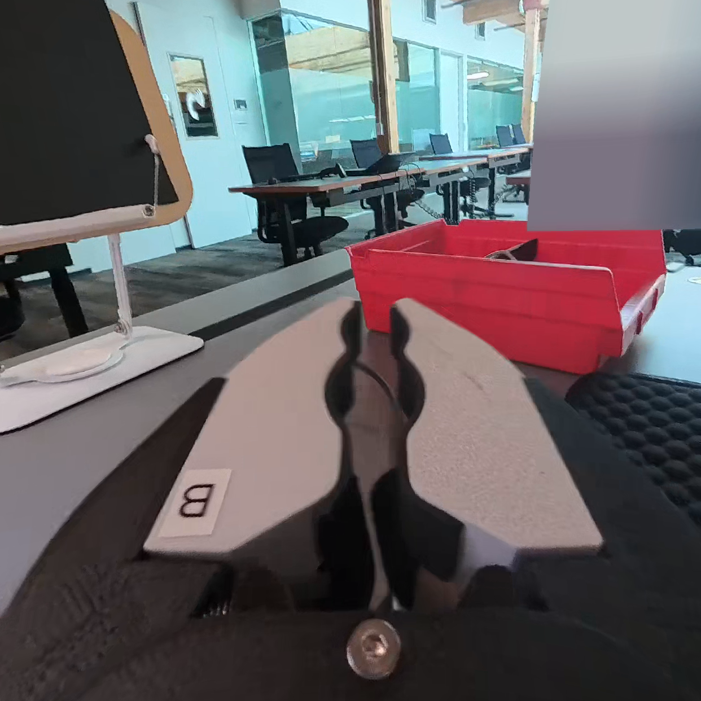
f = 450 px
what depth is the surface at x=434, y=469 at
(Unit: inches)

2.9 inches

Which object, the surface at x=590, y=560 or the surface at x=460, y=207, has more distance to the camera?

the surface at x=460, y=207

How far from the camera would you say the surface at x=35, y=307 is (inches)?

142.7 inches

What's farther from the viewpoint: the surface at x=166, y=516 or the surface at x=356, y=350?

the surface at x=356, y=350

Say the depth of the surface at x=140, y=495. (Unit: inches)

2.9 inches

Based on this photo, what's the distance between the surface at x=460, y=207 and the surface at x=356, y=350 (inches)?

199.5 inches

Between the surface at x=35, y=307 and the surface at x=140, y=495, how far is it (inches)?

168.4 inches

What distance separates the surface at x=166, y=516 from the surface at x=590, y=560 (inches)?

2.4 inches

